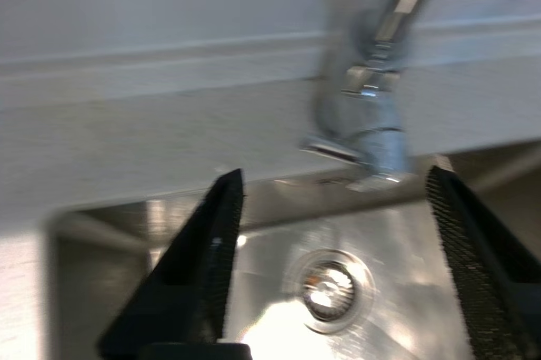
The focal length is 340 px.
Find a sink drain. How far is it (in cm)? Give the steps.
Position in the image: (329, 280)
Endpoints: (312, 252), (351, 324)
Apparent size = √((351 − 312)² + (324 − 252)²) = 82 px
True size ≈ 12.2 cm
Depth = focal length × true size ÷ apparent size = 340 × 12.2 ÷ 82 = 50.6 cm
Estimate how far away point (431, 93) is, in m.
0.370
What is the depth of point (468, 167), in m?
0.421
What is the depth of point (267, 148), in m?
0.332
